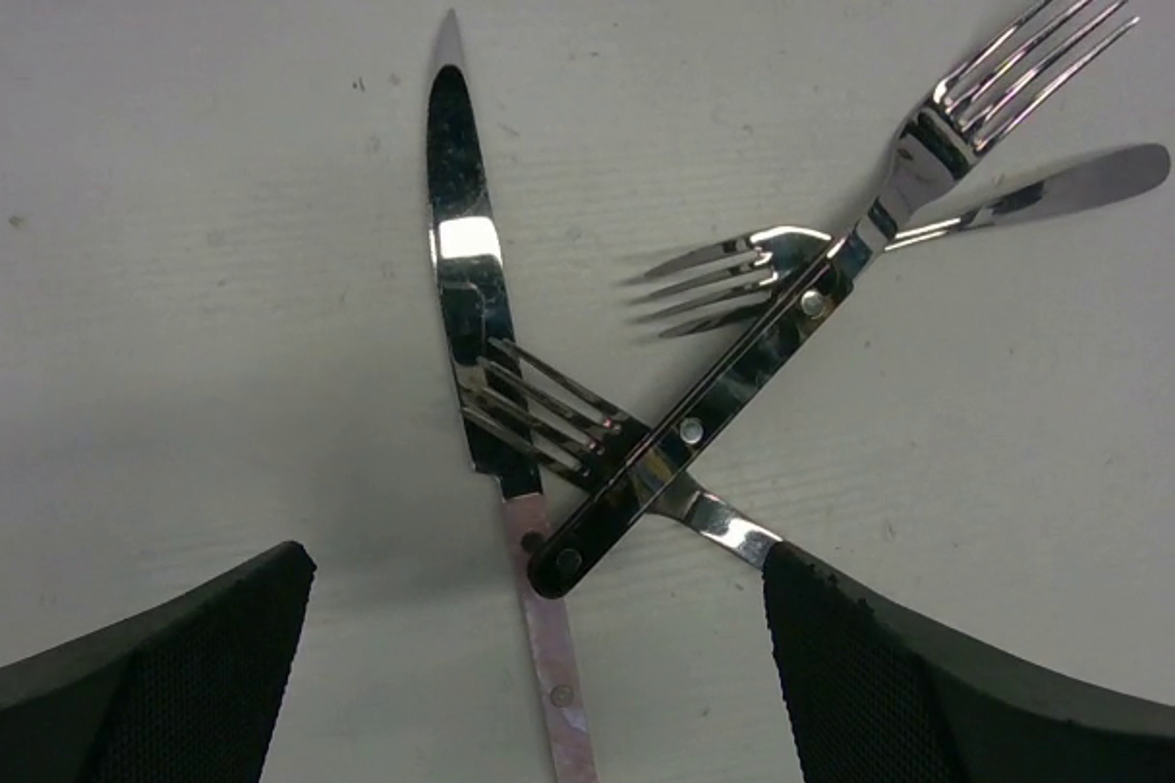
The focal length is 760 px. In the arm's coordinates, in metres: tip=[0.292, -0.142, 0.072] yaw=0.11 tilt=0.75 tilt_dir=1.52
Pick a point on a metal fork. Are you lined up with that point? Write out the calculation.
Metal fork: at (971, 111)
Where the gripper would land if it went straight down: (503, 537)
Gap right in the picture ≈ 0.129 m
Gap up in the picture ≈ 0.118 m
Picture right, in the arm's axes = (cos(yaw), sin(yaw)) = (cos(0.11), sin(0.11)) = (0.994, 0.110)
Picture up, in the arm's axes = (-sin(yaw), cos(yaw)) = (-0.110, 0.994)
Move = gap right × picture right + gap up × picture up = 0.129 × (0.994, 0.110) + 0.118 × (-0.110, 0.994) = (0.115, 0.131) m
New position = tip + move = (0.292, -0.142) + (0.115, 0.131) = (0.407, -0.011) m
Distance to move = √(0.115² + 0.131²) = 0.174 m
Lined up (within 0.02 m)? 0.174 ≥ 0.02, so no
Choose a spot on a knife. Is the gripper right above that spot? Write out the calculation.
Knife: at (464, 240)
Where the gripper would land if it went straight down: (503, 537)
Gap right in the picture ≈ -0.011 m
Gap up in the picture ≈ 0.077 m
Picture right, in the arm's axes = (cos(yaw), sin(yaw)) = (cos(0.11), sin(0.11)) = (0.994, 0.110)
Picture up, in the arm's axes = (-sin(yaw), cos(yaw)) = (-0.110, 0.994)
Move = gap right × picture right + gap up × picture up = -0.011 × (0.994, 0.110) + 0.077 × (-0.110, 0.994) = (-0.019, 0.075) m
New position = tip + move = (0.292, -0.142) + (-0.019, 0.075) = (0.273, -0.067) m
Distance to move = √((-0.019)² + 0.075²) = 0.077 m
Lined up (within 0.02 m)? 0.077 ≥ 0.02, so no
